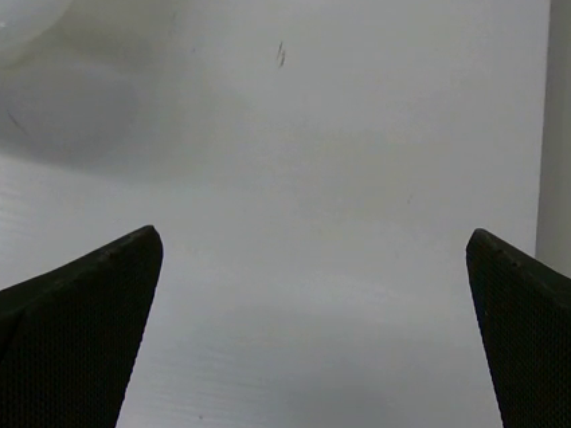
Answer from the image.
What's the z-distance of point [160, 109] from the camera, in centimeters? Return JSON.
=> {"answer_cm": 31.6}
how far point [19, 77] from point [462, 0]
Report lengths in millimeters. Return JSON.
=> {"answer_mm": 325}
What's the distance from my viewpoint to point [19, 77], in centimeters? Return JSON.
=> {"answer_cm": 29.2}
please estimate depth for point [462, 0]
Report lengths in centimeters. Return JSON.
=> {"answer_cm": 40.5}
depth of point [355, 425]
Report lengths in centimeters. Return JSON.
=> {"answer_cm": 33.8}
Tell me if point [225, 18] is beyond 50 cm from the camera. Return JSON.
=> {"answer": false}
